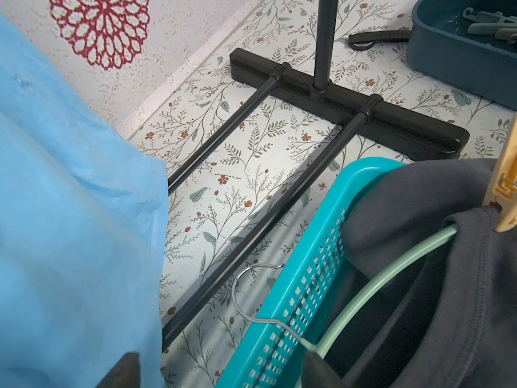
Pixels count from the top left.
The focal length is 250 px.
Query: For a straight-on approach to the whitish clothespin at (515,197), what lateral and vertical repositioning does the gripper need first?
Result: right: 17.9 cm; up: 2.9 cm
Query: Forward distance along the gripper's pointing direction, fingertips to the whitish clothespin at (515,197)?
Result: 8.4 cm
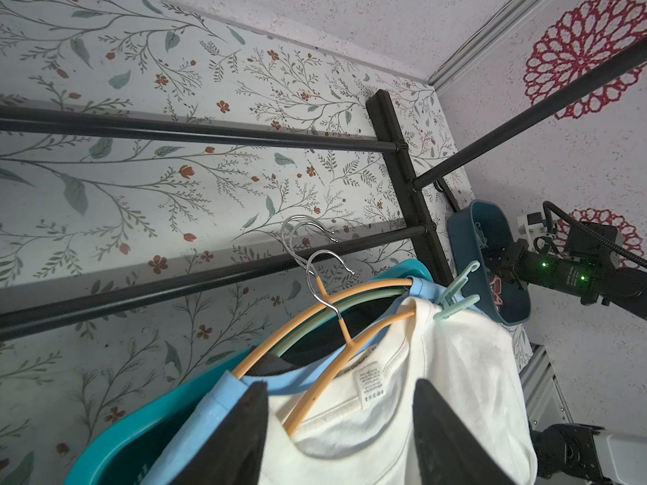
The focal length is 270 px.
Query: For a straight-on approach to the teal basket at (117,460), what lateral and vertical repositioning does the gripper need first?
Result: left: 12.9 cm; down: 8.4 cm
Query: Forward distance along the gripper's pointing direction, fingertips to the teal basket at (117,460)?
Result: 2.1 cm
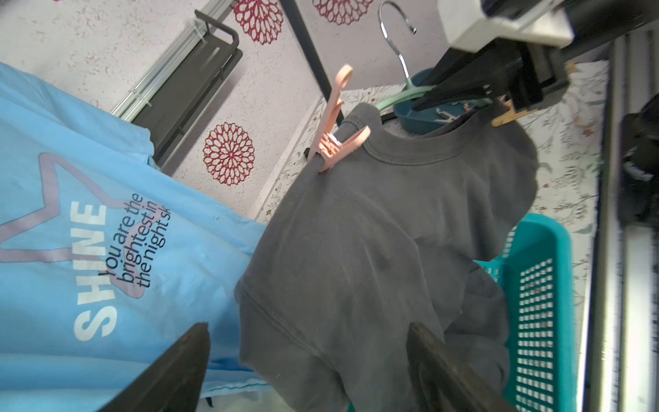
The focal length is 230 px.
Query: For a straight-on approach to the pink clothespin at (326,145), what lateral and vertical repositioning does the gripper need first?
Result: right: 0.8 cm; up: 5.1 cm
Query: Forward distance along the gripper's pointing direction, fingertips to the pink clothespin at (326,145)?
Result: 9.4 cm
